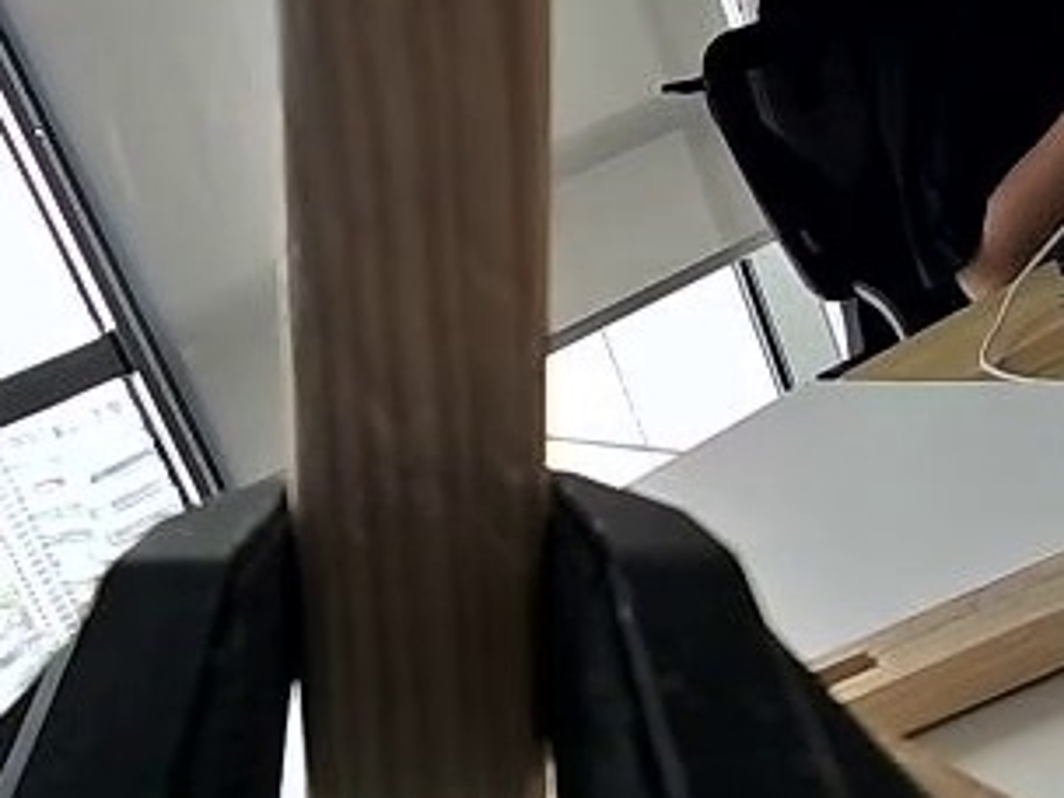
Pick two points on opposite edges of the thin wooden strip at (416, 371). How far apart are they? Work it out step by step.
Physical span ≈ 2.0 cm
Edge pixels: (295, 371), (540, 371)
Apparent span = 540 − 295 = 245 px
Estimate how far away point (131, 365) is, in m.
1.573
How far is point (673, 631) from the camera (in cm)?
6.9
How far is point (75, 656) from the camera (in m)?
0.069
